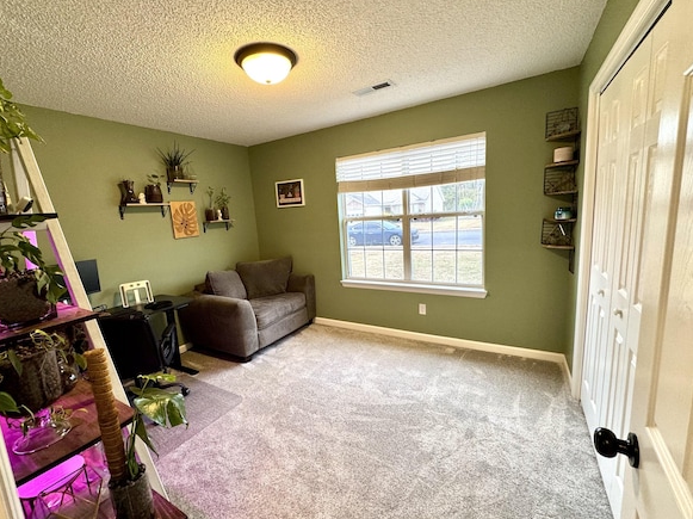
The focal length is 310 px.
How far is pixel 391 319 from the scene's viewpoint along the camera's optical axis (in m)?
3.62

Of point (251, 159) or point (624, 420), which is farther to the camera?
point (251, 159)

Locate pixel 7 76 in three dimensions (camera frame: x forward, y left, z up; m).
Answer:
(1.88, 2.17, 1.16)

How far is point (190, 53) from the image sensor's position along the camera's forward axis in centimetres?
184

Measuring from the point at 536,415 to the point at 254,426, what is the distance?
75.5 inches

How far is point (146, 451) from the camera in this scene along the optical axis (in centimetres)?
99

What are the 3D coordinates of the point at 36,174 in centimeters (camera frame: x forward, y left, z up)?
(92, 96, 26)

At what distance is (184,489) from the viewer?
5.40ft

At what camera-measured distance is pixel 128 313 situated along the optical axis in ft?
8.03

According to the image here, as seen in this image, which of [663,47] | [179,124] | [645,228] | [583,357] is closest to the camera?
[663,47]

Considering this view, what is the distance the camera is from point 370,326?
3760 mm

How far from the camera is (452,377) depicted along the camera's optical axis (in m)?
2.65

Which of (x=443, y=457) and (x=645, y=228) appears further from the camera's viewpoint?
(x=443, y=457)

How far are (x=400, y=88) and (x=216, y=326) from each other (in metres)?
2.82

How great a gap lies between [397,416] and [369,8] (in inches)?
97.1

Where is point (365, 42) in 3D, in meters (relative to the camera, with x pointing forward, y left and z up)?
(1.89, -0.11, 1.31)

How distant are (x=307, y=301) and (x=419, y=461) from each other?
2.42 m

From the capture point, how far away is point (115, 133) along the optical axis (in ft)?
9.41

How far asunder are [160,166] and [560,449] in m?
4.12

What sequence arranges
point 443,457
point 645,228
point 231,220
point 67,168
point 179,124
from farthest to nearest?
point 231,220
point 179,124
point 67,168
point 443,457
point 645,228

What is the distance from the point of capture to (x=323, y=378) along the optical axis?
107 inches

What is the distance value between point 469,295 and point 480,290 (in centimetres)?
11
